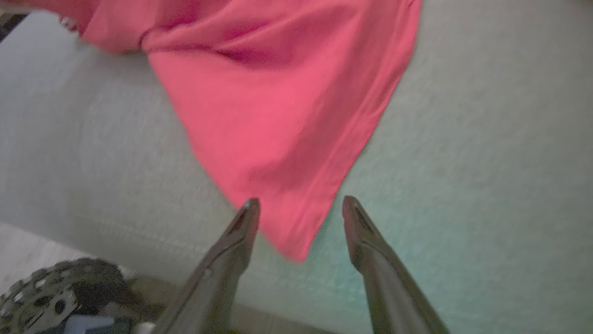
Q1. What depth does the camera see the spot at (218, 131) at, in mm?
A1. 171 mm

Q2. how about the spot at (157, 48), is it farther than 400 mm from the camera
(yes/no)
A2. no

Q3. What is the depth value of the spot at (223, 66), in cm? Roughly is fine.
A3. 18 cm

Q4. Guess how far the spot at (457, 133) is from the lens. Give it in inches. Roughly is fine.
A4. 6 in

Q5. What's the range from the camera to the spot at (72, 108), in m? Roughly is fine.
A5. 0.22 m

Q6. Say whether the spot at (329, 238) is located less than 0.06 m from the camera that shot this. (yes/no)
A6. no

